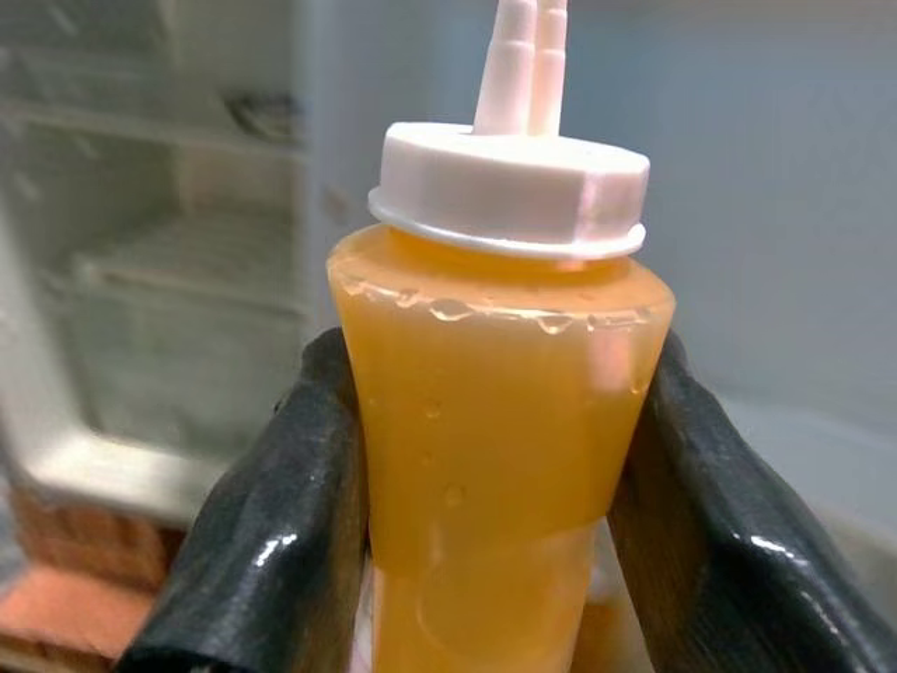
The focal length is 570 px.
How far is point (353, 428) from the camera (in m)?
0.068
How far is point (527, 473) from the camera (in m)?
0.069
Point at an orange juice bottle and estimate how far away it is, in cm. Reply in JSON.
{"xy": [506, 328], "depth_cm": 6.0}
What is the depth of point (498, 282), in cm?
6.5
